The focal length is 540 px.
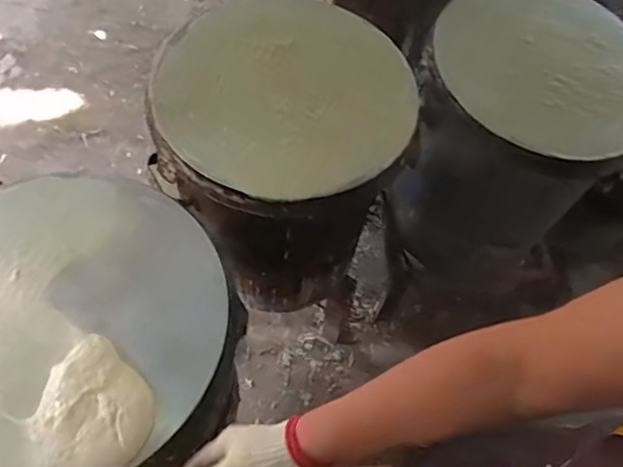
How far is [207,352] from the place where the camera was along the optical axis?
2.114ft

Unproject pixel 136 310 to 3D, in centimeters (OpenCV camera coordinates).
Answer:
(-21.3, 9.5, 67.3)

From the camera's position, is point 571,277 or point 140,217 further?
point 571,277

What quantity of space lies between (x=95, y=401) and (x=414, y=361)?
1.109ft

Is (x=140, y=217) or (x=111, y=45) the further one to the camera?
(x=111, y=45)

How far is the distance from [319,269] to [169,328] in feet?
1.364

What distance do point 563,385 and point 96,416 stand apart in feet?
1.475

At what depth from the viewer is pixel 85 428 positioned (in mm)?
560

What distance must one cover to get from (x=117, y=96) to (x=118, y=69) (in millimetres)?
150

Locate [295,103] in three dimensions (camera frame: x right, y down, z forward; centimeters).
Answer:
(-2.4, -19.4, 81.4)

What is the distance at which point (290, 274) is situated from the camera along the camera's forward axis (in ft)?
3.310

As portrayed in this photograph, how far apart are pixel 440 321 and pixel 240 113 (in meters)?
1.026

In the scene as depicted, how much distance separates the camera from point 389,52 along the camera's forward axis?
2.887 ft

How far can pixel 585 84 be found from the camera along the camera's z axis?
2.913 ft

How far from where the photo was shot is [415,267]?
1.328 meters

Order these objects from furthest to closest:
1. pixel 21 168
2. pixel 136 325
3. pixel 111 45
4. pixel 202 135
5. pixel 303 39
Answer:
pixel 111 45 > pixel 21 168 > pixel 303 39 > pixel 202 135 > pixel 136 325

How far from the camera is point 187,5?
82.78 inches

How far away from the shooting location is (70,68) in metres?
1.916

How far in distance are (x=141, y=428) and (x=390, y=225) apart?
0.796m

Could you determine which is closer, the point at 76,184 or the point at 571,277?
the point at 76,184

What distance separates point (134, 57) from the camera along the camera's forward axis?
1.933 meters

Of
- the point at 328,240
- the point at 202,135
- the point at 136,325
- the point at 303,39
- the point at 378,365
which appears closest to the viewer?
the point at 136,325

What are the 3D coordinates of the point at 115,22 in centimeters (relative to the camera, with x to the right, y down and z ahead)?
(-70.3, -76.1, 200.7)
